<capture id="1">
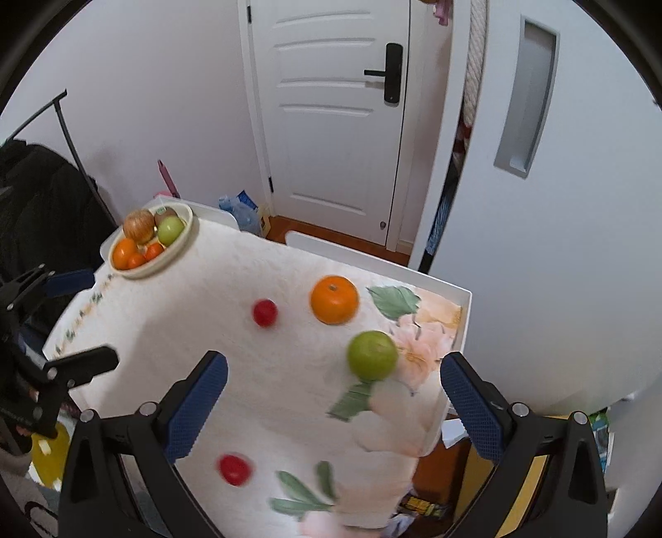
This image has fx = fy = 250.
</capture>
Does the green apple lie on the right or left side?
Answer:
left
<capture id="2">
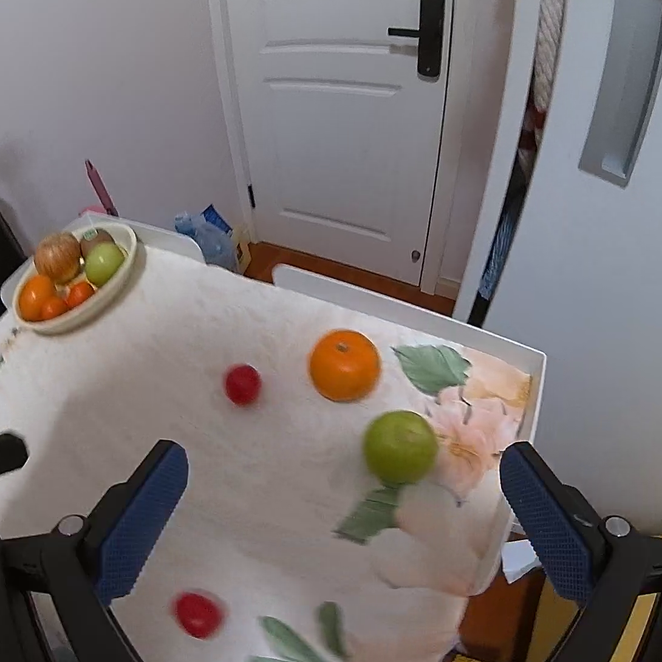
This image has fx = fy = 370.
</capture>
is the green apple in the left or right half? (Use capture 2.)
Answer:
left
